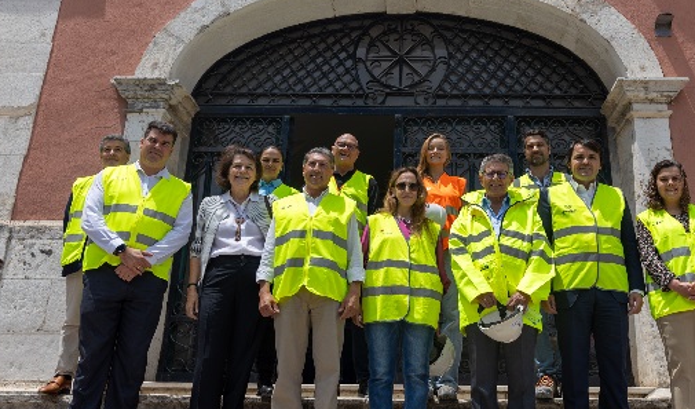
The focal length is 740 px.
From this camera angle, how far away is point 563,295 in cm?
376

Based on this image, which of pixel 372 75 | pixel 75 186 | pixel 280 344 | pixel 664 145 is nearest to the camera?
pixel 280 344

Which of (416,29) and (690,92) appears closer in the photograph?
(690,92)

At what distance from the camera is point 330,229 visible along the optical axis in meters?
3.85

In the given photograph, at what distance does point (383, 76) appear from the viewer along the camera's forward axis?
7.05 m

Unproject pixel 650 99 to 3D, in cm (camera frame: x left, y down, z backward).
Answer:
(-254, -88, -611)

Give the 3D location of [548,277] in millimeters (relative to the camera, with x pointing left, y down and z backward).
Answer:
(-1001, 363, -3645)

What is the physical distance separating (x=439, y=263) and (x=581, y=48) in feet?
12.2

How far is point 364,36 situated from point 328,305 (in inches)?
165

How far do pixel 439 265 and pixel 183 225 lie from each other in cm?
141

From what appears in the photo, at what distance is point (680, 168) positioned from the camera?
13.2 feet

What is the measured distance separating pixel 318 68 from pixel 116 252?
387 centimetres

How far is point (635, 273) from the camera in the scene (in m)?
3.90

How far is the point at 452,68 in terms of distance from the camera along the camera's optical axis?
706cm

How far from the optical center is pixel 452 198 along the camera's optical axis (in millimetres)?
4557

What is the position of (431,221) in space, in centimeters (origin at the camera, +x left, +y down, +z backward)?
(-47, 9, -409)

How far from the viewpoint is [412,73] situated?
7.06m

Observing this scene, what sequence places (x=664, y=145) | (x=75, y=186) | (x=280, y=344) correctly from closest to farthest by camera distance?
(x=280, y=344)
(x=75, y=186)
(x=664, y=145)

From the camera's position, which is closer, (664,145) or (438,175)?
(438,175)

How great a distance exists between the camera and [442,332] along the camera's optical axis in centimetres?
417

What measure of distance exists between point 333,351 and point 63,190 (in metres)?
3.50

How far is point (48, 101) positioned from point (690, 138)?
17.9 feet

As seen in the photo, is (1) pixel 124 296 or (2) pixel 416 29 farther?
(2) pixel 416 29
